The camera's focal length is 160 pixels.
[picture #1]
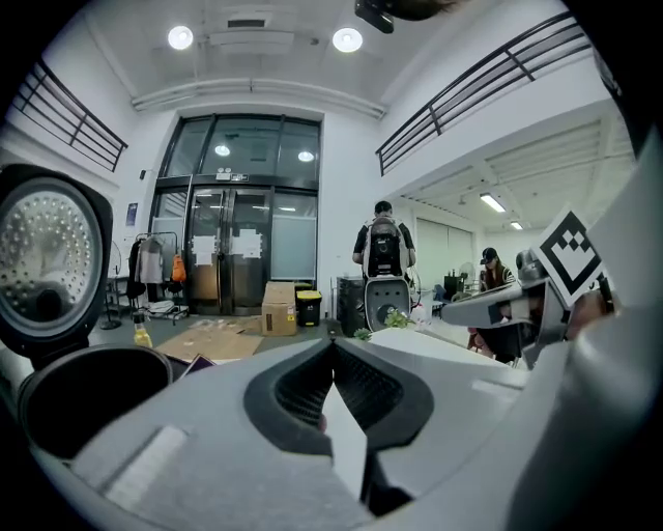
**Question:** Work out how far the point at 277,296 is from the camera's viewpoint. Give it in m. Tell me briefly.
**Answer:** Close to 2.36 m.

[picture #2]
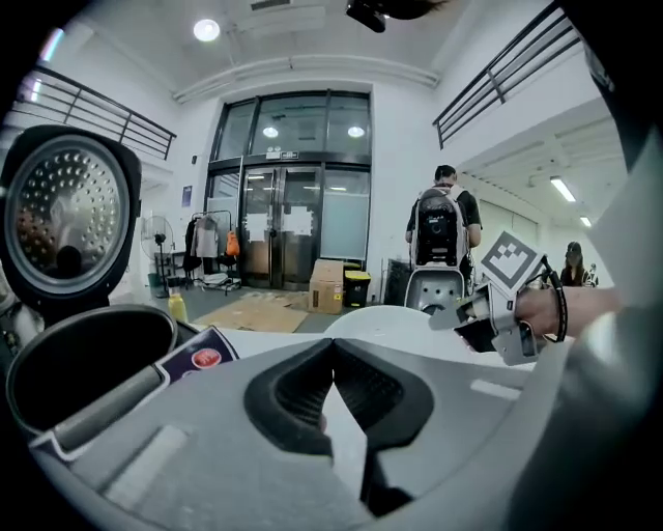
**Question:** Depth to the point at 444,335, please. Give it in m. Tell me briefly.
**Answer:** The depth is 0.21 m.

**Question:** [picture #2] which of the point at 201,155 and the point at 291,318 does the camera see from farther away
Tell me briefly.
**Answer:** The point at 201,155, it's more distant.

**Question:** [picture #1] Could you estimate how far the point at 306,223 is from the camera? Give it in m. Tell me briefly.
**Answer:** It's about 3.06 m away.

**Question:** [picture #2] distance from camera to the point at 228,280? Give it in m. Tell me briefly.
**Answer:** 2.82 m.

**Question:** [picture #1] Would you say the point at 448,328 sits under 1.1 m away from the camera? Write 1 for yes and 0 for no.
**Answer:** 0

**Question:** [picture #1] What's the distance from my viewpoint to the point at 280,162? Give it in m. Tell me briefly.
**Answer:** The depth is 2.86 m.

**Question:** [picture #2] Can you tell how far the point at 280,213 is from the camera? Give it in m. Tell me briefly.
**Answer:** The depth is 2.86 m.

